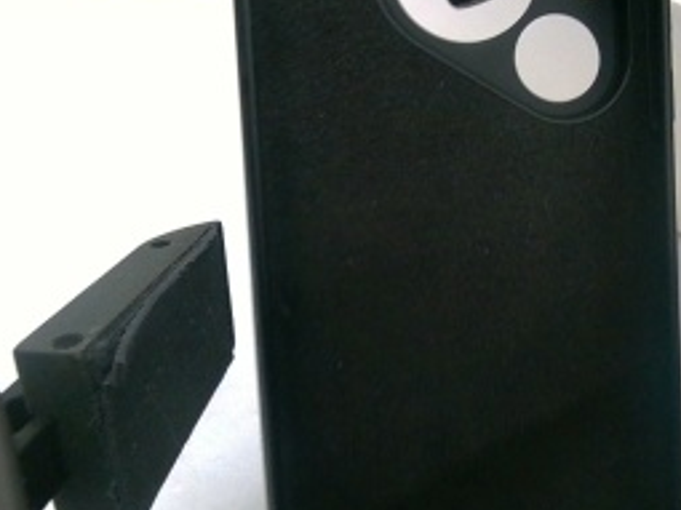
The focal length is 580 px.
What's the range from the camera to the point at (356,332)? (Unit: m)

roughly 0.09 meters

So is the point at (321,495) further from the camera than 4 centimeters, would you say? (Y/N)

Y

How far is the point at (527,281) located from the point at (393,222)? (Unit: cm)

roughly 2 centimeters

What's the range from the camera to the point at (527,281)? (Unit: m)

roughly 0.09 meters

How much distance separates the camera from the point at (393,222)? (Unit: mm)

roughly 94 millimeters

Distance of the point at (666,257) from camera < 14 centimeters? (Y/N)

Y

